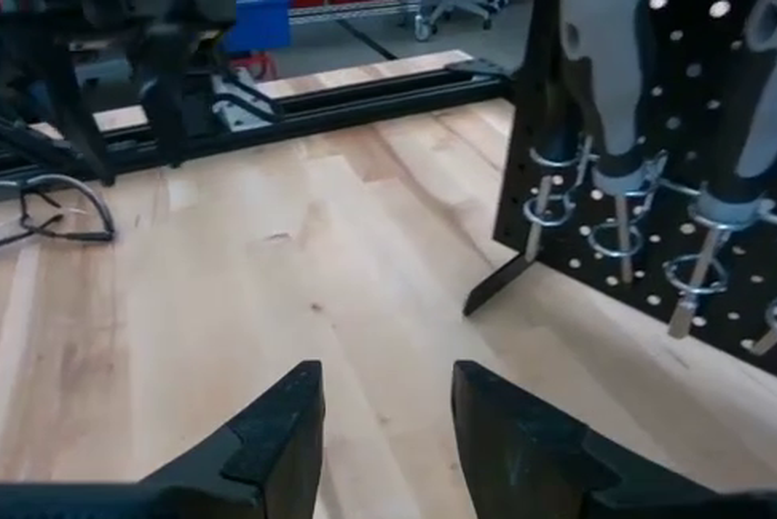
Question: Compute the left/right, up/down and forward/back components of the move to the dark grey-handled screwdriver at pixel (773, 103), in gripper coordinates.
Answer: 5.1 inches right, 2.2 inches up and 3.1 inches forward

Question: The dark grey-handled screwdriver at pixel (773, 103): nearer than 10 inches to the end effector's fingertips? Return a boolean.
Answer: true

